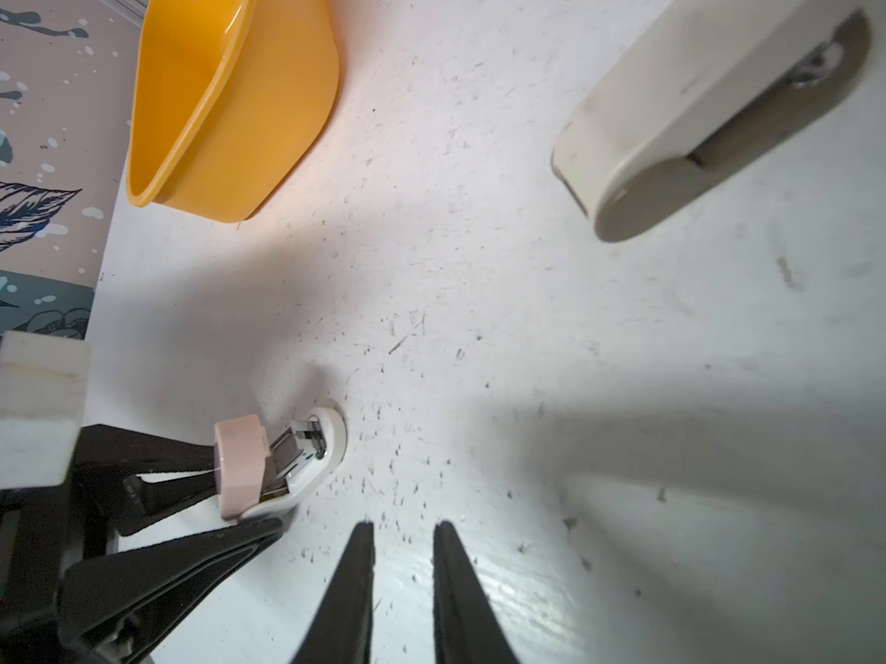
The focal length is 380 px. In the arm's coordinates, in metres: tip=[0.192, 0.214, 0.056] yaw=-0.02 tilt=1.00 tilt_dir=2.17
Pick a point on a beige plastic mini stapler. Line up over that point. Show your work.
Beige plastic mini stapler: at (747, 60)
Spot straight below the gripper: (489, 514)
Offset right in the image ≈ 0.082 m
Offset up in the image ≈ 0.087 m
Image right, in the arm's axes = (cos(yaw), sin(yaw)) = (cos(-0.02), sin(-0.02)) = (1.000, -0.020)
Image up, in the arm's axes = (-sin(yaw), cos(yaw)) = (0.020, 1.000)
Move = offset right × image right + offset up × image up = 0.082 × (1.000, -0.020) + 0.087 × (0.020, 1.000) = (0.084, 0.085) m
New position = tip + move = (0.192, 0.214) + (0.084, 0.085) = (0.276, 0.299) m
Length of the move = √(0.084² + 0.085²) = 0.120 m
Already lined up (within 0.02 m)? 0.120 ≥ 0.02, so no
